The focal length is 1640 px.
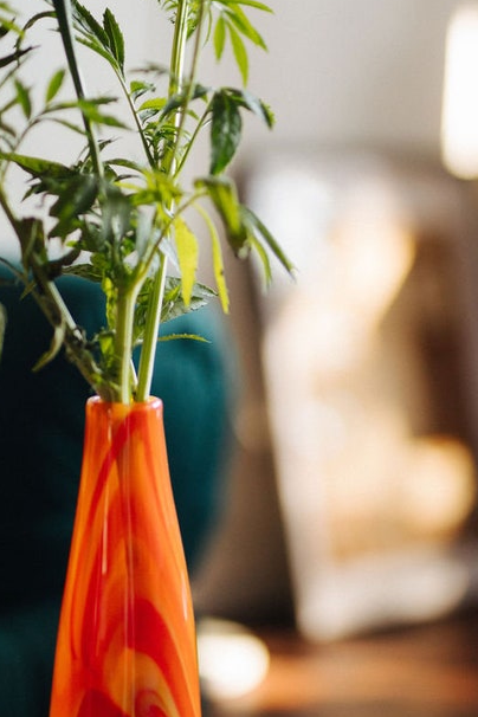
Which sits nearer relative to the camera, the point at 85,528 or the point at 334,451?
the point at 85,528

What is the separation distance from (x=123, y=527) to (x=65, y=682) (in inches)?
3.4

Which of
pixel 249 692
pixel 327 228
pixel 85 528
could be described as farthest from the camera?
pixel 327 228

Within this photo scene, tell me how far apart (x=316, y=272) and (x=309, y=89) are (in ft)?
1.19

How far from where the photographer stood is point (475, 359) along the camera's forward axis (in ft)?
11.0

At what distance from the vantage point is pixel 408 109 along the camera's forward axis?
11.0 ft

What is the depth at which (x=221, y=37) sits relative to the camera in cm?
88

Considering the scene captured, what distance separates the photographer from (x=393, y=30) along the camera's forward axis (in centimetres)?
328

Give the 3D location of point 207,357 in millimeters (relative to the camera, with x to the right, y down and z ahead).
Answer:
(-30, -1, 1550)

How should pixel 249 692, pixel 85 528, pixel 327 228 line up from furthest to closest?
1. pixel 327 228
2. pixel 249 692
3. pixel 85 528

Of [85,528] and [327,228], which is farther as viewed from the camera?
[327,228]

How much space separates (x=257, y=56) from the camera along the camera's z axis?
2871 millimetres

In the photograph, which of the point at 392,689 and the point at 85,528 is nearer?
the point at 85,528

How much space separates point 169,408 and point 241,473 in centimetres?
165

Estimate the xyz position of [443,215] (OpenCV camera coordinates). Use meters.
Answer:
(0.42, -0.29, 3.32)

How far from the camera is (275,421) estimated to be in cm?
298

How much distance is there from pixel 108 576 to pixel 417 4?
2.67m

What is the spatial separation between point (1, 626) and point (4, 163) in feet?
2.49

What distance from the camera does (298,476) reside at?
300 centimetres

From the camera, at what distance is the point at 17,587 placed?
1530mm

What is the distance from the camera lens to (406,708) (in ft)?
8.58

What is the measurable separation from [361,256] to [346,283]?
0.08 metres

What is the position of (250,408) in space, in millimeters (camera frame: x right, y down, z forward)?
(21, 94, 3068)
